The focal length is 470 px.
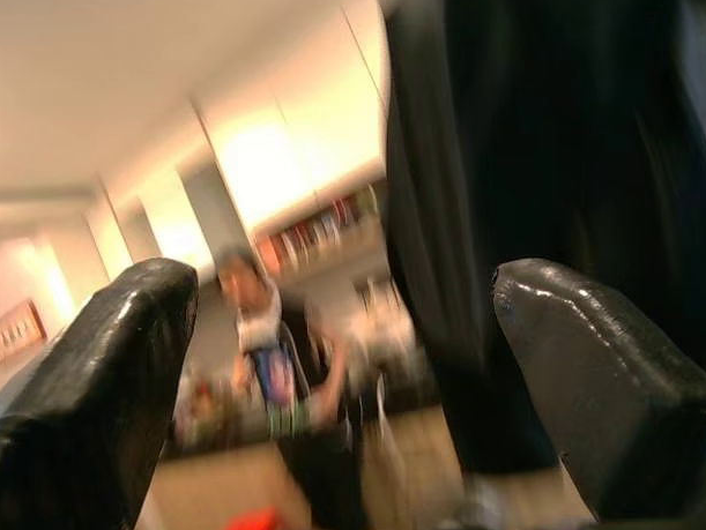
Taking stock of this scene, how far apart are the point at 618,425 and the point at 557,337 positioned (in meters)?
0.017

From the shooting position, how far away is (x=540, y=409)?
0.090 meters

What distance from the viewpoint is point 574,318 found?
74mm

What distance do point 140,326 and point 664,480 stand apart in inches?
2.99

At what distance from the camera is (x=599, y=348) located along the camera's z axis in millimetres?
69

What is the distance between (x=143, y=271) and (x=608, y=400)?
7.7 cm

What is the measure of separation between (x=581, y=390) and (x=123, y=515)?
0.071 metres

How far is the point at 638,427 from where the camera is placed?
0.204ft

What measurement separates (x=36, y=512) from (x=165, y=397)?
0.071 feet

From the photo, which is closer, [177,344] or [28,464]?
[28,464]

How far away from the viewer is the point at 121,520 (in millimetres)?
68

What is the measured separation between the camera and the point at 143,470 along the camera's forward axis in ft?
0.228

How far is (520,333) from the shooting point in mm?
93

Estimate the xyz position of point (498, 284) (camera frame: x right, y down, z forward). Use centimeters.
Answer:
(3.1, 0.4, 10.0)

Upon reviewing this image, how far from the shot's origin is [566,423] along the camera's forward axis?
0.080 m

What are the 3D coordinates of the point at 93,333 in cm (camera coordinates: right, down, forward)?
(-3.6, 0.9, 6.4)

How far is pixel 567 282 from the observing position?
80 mm

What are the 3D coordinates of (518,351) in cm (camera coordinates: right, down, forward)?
(3.4, 1.8, 9.7)

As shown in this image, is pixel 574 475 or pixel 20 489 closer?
pixel 20 489
